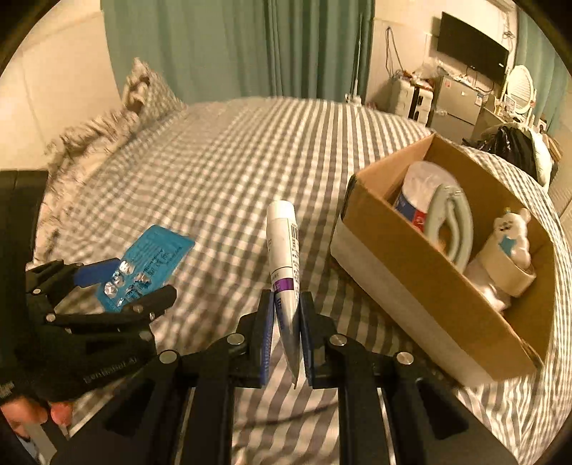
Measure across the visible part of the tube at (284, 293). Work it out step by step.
Actual size ≈ 1.3 cm
Endpoints: (274, 294), (299, 293)
Apparent size = √((299 - 274)² + (294 - 293)²) = 25 px
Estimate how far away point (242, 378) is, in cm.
6.2
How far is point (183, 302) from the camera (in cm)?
21.6
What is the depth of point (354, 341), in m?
0.07
